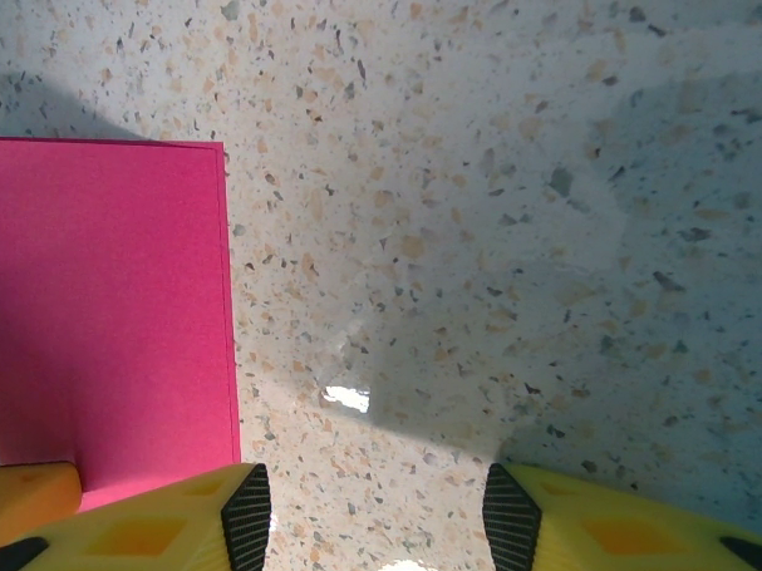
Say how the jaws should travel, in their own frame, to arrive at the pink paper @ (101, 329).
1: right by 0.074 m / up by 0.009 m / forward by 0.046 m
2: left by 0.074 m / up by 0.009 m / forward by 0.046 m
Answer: 2
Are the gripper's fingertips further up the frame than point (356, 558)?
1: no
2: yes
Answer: 2
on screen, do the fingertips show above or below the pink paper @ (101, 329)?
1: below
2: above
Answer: 1
